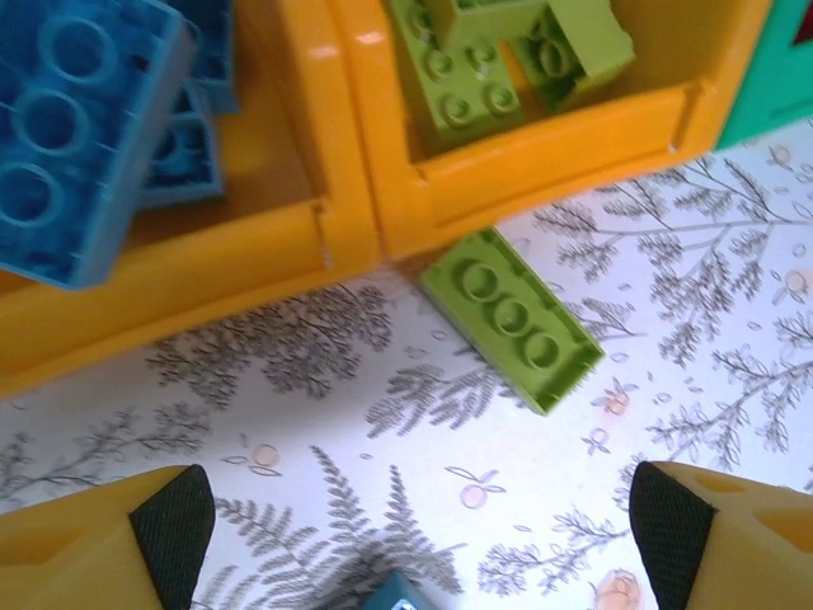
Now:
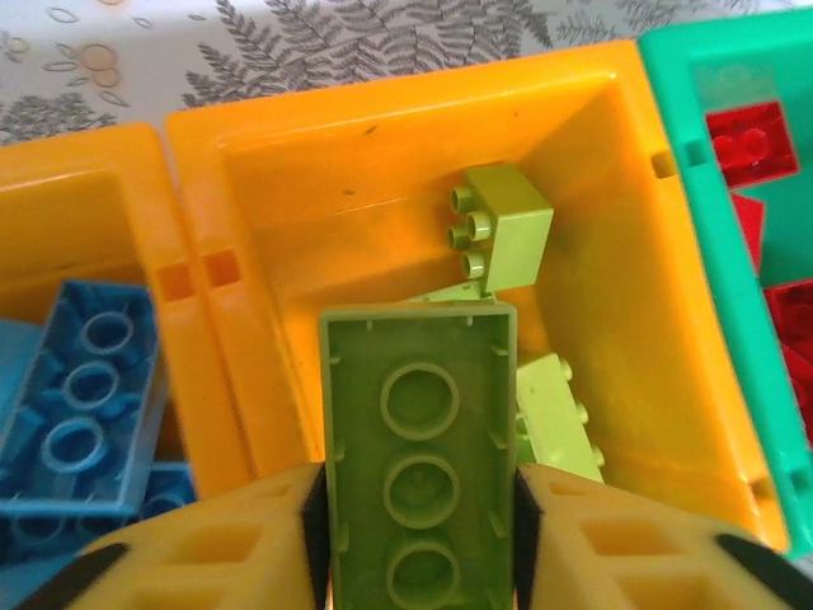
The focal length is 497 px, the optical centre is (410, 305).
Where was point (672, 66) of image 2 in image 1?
out of view
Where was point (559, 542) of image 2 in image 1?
on the gripper
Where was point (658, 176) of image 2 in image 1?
out of view
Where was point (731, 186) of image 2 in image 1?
out of view
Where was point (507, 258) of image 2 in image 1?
out of view
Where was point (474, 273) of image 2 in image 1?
out of view
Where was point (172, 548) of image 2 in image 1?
on the gripper
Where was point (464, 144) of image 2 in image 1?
out of view
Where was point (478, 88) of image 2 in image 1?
out of view
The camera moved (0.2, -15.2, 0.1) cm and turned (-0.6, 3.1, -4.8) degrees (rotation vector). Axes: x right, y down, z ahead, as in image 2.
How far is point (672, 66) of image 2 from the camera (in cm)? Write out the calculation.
In image 1: out of view, so can't triangulate
Depth ≈ 13.0 cm
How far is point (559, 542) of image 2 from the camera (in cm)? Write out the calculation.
In image 1: it moves with the camera, so can't triangulate
Depth ≈ 6.2 cm
